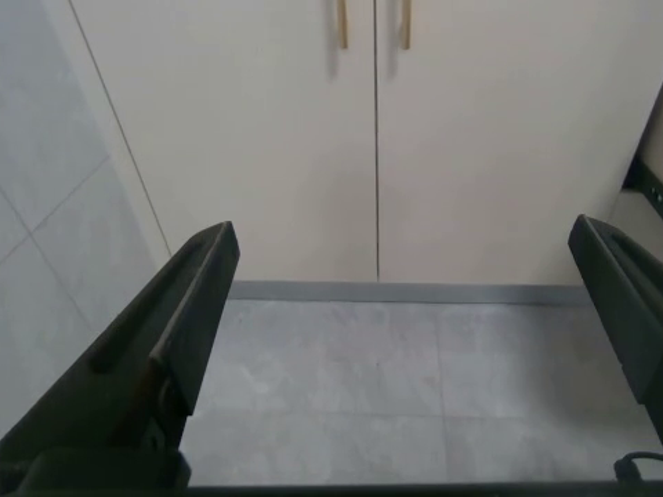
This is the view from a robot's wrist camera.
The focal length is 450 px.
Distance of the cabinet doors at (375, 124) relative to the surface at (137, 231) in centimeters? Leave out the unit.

50

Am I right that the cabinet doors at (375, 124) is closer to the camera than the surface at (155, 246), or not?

yes

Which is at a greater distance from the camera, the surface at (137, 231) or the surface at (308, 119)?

surface at (137, 231)

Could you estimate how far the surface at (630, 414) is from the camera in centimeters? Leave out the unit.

76

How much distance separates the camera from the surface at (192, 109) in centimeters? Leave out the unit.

72

